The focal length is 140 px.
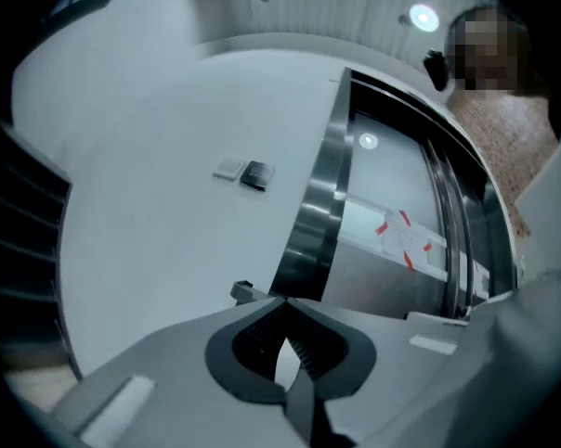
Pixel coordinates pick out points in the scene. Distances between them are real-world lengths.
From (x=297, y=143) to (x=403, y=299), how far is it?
783mm

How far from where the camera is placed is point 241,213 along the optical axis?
0.381 m

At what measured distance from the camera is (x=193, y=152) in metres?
0.471

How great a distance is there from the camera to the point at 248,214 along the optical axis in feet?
1.245

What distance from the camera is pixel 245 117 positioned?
55.0cm

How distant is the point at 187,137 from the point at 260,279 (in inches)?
26.31

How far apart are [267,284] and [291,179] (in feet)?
1.006

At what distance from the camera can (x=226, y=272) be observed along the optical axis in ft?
1.064

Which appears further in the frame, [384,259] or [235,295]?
[384,259]

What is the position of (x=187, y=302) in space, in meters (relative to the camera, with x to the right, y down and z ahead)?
(-0.242, 0.202, 0.294)

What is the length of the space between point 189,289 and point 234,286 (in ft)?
0.728

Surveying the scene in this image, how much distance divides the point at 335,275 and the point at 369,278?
0.147 meters

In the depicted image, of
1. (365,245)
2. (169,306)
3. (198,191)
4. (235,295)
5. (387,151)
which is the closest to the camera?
(235,295)

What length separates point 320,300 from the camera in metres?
0.458

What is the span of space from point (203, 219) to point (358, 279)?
585mm

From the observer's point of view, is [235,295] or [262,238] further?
[262,238]

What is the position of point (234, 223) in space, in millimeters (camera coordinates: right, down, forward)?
(-125, -3, 371)

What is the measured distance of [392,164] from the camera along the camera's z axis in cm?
70.4

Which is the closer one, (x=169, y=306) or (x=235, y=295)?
(x=235, y=295)

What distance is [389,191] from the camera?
0.627 m

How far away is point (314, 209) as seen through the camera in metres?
0.332

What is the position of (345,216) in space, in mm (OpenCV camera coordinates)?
(284, -33, 573)

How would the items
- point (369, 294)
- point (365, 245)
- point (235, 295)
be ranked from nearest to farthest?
1. point (235, 295)
2. point (369, 294)
3. point (365, 245)
